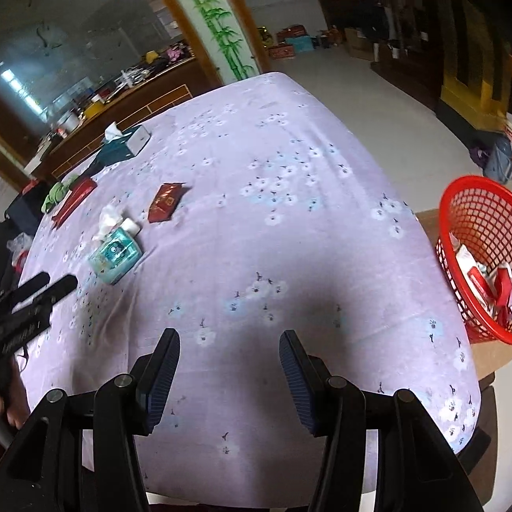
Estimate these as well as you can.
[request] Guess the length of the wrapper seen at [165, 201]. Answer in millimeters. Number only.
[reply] 73
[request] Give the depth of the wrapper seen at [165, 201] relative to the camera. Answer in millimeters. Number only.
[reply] 348
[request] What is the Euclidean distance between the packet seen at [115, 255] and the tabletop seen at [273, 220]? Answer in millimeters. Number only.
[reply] 229
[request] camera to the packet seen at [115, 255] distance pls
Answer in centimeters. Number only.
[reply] 33.0
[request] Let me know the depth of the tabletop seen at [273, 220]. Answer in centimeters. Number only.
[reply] 28.2
